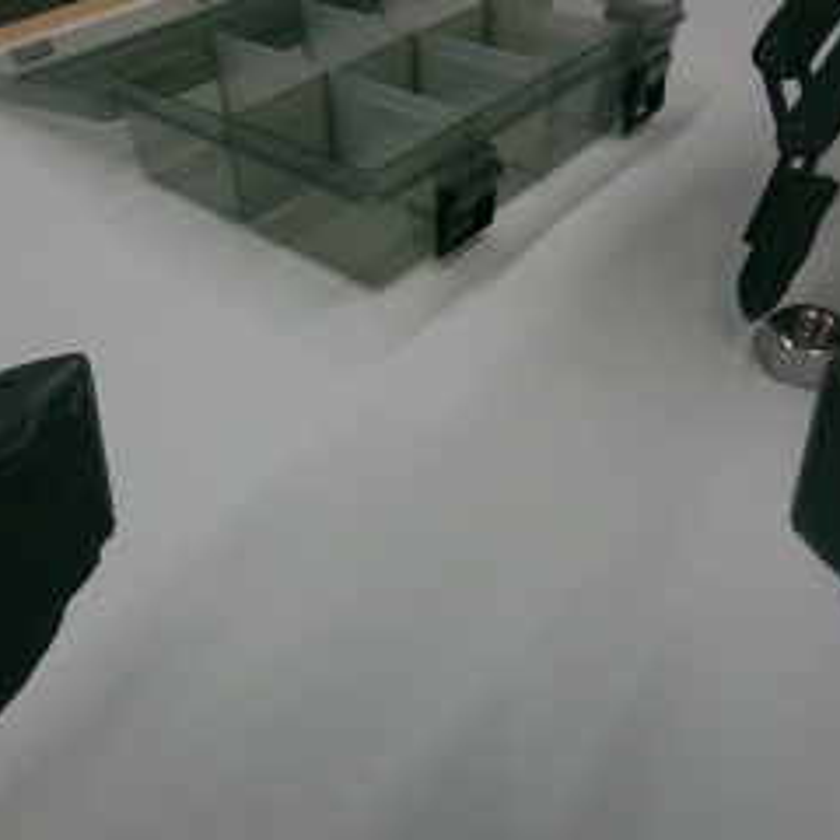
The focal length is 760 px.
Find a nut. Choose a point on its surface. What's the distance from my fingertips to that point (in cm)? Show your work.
Where the fingertips would meet: pixel (432, 387), depth ≈ 10.8 cm
Nut: pixel (803, 337), depth ≈ 20.9 cm
Forward = object depth - fingertip depth = 20.9 - 10.8 = 10.1 cm
Right of the fingertips ≈ 10.7 cm
Down from the fingertips ≈ -1.8 cm
Straight-line distance = sqrt(forward^2 + right^2 + down^2) = sqrt(10.1^2 + 10.7^2 + (-1.8)^2) = 14.8 cm
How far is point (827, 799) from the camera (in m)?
0.132
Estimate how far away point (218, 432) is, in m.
0.201
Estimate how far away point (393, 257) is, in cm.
24.7
